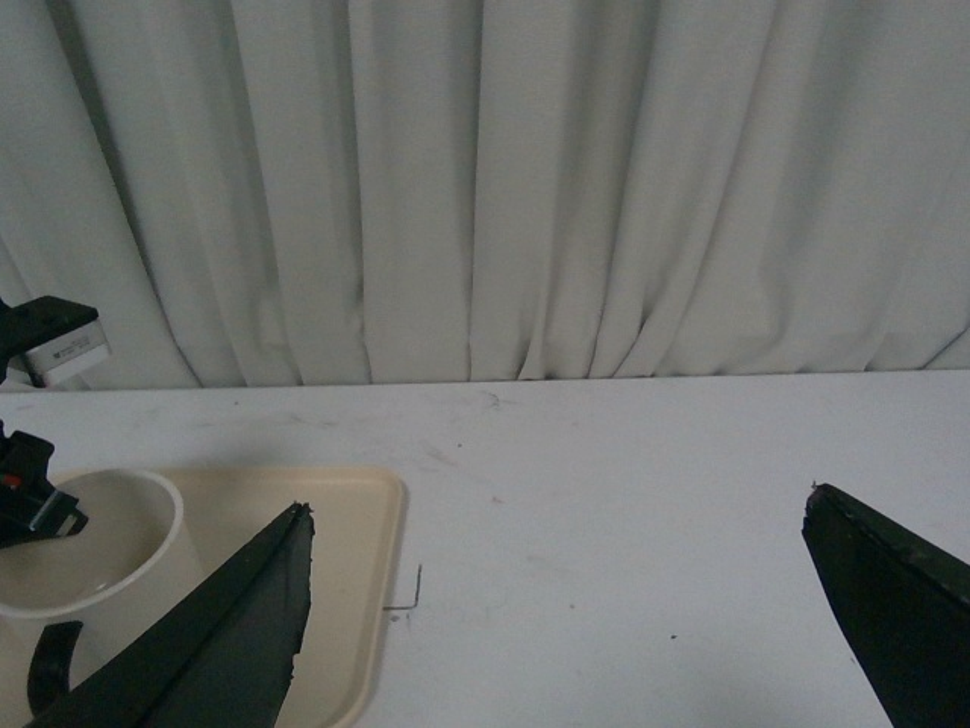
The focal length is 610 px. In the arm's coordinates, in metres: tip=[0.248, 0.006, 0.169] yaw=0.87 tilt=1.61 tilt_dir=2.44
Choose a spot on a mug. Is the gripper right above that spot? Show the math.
Mug: at (96, 615)
Spot straight below the gripper: below the picture
Offset right in the picture: about -0.186 m
Offset up in the picture: about 0.107 m
Picture right, in the arm's axes = (cos(yaw), sin(yaw)) = (cos(0.87), sin(0.87)) = (0.645, 0.764)
Picture up, in the arm's axes = (-sin(yaw), cos(yaw)) = (-0.764, 0.645)
Move = offset right * picture right + offset up * picture up = -0.186 * (0.645, 0.764) + 0.107 * (-0.764, 0.645) = (-0.202, -0.073) m
Goal = tip + move = (0.248, 0.006) + (-0.202, -0.073) = (0.046, -0.067) m
Distance to move = sqrt((-0.202)^2 + (-0.073)^2) = 0.215 m
Lined up (within 0.02 m)? 0.215 >= 0.02, so no
